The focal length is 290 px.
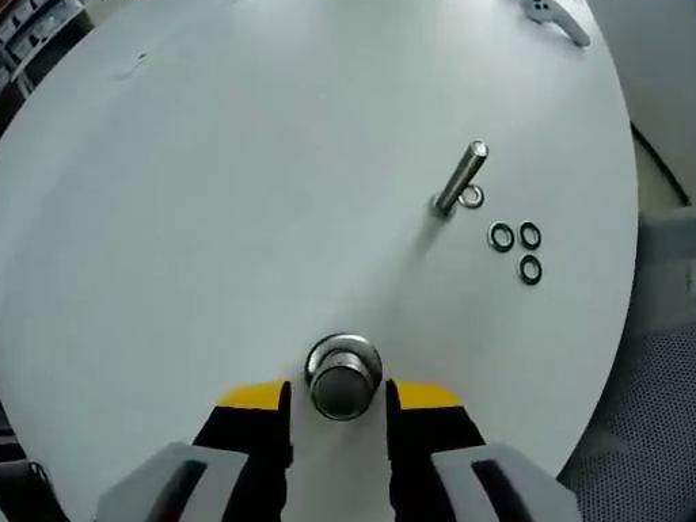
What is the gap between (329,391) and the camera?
0.255ft

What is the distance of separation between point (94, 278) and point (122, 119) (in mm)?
167

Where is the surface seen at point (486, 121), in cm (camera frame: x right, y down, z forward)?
(11.0, -10.8, 18.7)

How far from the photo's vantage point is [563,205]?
169mm

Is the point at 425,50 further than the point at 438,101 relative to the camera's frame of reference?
Yes

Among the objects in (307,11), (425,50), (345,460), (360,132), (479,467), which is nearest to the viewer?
(479,467)

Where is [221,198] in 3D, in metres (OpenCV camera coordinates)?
(-0.081, -0.040, 0.168)

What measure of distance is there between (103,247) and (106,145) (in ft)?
0.39

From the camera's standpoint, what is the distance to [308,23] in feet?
0.75

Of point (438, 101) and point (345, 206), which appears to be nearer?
point (345, 206)

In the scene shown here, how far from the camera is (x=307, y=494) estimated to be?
0.396ft

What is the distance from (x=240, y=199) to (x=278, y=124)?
2.54 inches

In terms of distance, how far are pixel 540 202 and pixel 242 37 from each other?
0.33m

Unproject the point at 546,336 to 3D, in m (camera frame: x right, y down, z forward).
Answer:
(0.125, 0.048, 0.144)

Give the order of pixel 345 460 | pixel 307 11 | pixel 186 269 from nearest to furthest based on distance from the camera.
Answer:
pixel 345 460
pixel 186 269
pixel 307 11

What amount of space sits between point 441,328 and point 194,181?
0.18 meters

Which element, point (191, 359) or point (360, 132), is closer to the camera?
point (191, 359)

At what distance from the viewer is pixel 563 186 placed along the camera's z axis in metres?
0.17

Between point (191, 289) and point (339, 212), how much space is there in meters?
0.10

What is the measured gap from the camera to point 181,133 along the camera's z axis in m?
0.18

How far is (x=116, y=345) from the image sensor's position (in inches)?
5.55

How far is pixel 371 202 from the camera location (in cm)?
16.7

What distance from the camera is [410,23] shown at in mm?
229
